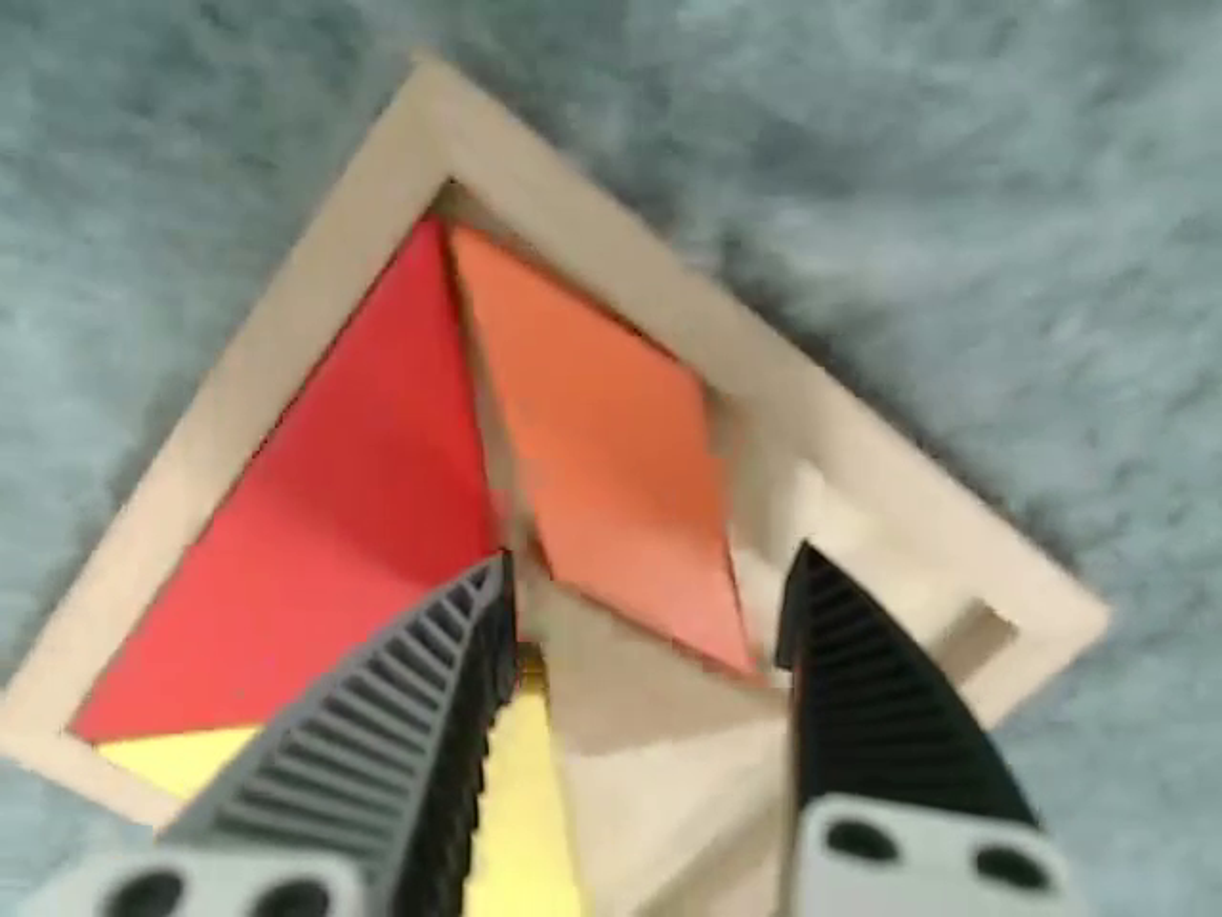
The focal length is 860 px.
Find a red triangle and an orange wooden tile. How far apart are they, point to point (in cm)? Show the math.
Red triangle: pixel (358, 507), depth ≈ 12.4 cm
Orange wooden tile: pixel (604, 415), depth ≈ 11.8 cm
Gap across the image ≈ 3.8 cm
Depth gap = 12.4 − 11.8 = 0.6 cm
Distance = √(gap across the image² + depth gap²) = √(3.8² + 0.6²) = 3.8 cm
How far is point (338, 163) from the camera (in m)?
0.108
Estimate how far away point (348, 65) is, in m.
0.104
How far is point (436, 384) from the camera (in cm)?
11.7
